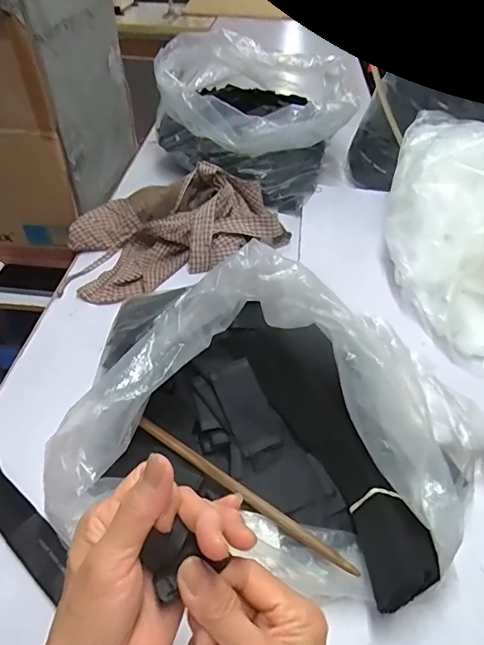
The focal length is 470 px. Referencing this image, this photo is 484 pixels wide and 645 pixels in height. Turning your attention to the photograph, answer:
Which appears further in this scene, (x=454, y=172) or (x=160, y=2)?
(x=160, y=2)

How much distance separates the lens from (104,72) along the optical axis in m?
0.897

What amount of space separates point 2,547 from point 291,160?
0.801 m

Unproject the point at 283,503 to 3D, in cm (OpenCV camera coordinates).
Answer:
(4.2, 18.4, 47.7)

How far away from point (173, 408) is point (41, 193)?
1.944 feet

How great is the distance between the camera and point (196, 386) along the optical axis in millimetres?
552

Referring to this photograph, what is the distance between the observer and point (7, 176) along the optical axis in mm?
871

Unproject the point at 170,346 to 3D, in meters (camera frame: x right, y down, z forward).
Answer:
(-0.073, 0.024, 0.481)

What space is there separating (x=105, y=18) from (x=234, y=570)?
97.3 centimetres

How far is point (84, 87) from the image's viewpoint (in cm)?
82.9

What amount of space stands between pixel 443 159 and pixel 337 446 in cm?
43.7

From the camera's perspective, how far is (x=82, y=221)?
828 millimetres

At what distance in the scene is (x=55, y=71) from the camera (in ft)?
2.354

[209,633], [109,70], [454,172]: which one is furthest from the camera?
[109,70]

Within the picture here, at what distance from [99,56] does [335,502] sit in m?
0.862

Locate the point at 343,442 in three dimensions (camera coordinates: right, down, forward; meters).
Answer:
(0.105, 0.124, 0.486)

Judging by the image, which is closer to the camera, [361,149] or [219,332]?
[219,332]

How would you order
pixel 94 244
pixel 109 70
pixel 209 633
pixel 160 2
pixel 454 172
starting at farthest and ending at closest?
pixel 160 2 > pixel 109 70 > pixel 94 244 > pixel 454 172 > pixel 209 633

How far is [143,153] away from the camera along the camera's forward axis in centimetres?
110.7

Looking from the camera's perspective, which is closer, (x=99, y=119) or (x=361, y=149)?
(x=99, y=119)

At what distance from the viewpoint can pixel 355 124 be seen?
3.372 feet

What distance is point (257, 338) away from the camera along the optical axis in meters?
0.558

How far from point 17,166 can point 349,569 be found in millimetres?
842
